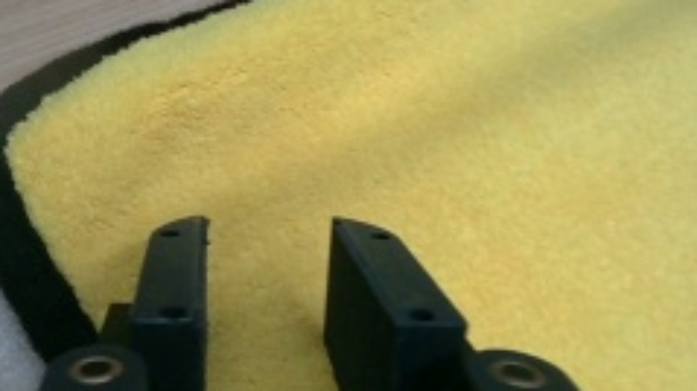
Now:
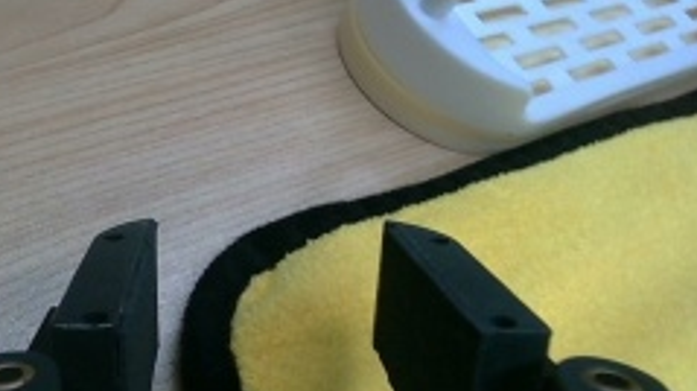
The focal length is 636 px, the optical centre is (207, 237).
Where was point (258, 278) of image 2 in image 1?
[59, 88]
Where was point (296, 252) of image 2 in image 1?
[101, 62]
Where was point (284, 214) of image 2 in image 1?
[99, 33]
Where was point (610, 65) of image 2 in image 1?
out of view
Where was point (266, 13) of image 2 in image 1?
out of view
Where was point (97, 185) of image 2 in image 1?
out of view
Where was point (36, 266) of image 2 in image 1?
out of view
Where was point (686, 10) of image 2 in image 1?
out of view
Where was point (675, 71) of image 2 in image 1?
out of view
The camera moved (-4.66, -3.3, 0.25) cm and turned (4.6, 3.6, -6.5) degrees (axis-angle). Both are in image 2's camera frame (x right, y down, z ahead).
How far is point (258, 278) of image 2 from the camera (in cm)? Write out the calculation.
In image 1: (59, 88)
Lens distortion: small
With the camera's turn undone = (59, 88) rotated by (-4.6, -3.6, 6.5) degrees = (34, 121)
Disparity in x = 34 − 258 = -224 px
Pixels from centre = 34 − 207 = -173 px
Depth = (focal length × move right − pixels from centre × move ahead) / disparity = (636 × (-4.66) − (-173) × 0.25) / (-224) = (-2963.76 − (-43.25)) / (-224) = -2920.51 / (-224) = 13.0 cm
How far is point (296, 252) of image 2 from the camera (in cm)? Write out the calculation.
In image 1: (101, 62)
Lens distortion: small
With the camera's turn undone = (101, 62) rotated by (-4.6, -3.6, 6.5) degrees = (80, 101)
Disparity in x = 80 − 296 = -216 px
Pixels from centre = 80 − 207 = -127 px
Depth = (focal length × move right − pixels from centre × move ahead) / disparity = (636 × (-4.66) − (-127) × 0.25) / (-216) = (-2963.76 − (-31.75)) / (-216) = -2932.01 / (-216) = 13.6 cm
